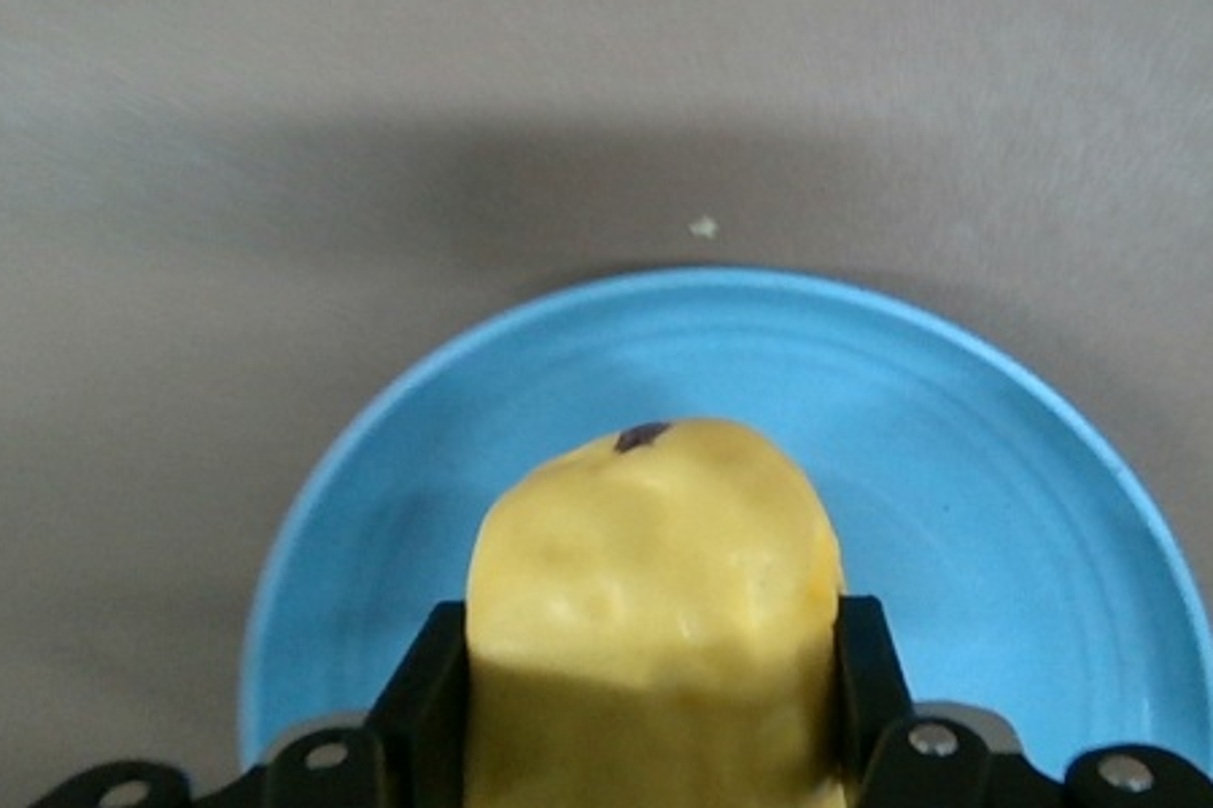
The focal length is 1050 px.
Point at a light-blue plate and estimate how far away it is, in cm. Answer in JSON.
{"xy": [1017, 550], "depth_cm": 21.7}
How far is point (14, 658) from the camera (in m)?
0.246
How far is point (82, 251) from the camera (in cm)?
23.4
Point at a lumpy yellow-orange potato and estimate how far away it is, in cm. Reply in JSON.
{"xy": [656, 583], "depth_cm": 13.5}
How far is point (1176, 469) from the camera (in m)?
0.220
